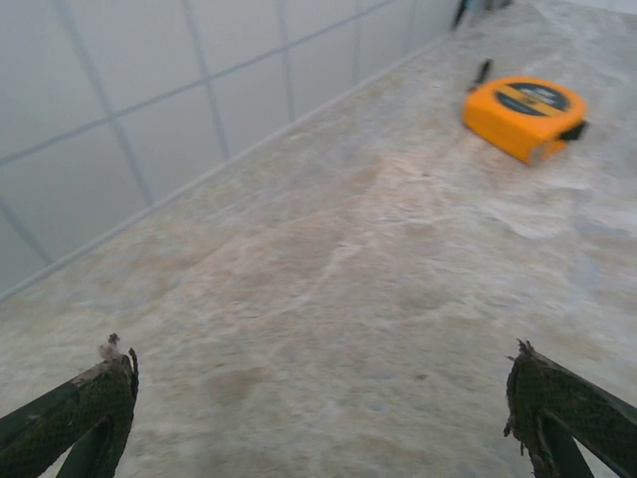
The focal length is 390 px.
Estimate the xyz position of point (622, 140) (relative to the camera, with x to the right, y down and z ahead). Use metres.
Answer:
(0.182, -0.060, 0.231)

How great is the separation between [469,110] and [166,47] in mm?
182

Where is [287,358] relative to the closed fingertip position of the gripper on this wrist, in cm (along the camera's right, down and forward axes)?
(-1.3, 1.1, 5.0)

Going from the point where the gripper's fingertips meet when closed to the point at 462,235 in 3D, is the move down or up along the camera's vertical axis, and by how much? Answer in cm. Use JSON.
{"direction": "up", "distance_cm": 3.5}

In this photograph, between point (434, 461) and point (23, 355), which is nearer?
point (434, 461)

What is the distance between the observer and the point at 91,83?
201 mm

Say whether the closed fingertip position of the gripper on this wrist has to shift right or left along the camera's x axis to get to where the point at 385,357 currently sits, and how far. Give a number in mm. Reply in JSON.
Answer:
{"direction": "right", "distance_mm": 24}

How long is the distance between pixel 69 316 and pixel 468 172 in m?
0.208

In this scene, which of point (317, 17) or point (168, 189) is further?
point (317, 17)

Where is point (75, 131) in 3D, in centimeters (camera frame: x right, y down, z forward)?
(-13.0, -5.8, 20.7)

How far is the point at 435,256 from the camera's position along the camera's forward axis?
0.176 metres

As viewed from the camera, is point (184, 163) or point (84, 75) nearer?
point (84, 75)

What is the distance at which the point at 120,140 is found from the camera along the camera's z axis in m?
0.228

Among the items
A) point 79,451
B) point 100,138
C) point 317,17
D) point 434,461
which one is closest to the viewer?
point 79,451

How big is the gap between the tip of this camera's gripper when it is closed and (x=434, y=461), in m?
0.055

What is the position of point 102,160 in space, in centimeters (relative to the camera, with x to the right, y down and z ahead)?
(-12.6, -4.7, 22.6)

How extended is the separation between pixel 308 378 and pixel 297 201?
9.5 cm

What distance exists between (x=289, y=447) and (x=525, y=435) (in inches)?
2.78

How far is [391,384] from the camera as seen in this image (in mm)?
137

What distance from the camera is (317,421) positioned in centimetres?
13.0

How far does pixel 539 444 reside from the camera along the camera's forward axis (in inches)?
3.25

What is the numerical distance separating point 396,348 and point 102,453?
0.328 ft

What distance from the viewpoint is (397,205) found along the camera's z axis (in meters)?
0.200

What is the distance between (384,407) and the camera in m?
0.132

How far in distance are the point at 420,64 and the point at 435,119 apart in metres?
0.083

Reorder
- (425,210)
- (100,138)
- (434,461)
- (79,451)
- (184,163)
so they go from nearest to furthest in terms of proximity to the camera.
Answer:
1. (79,451)
2. (434,461)
3. (425,210)
4. (100,138)
5. (184,163)

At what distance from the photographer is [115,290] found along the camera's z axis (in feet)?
0.560
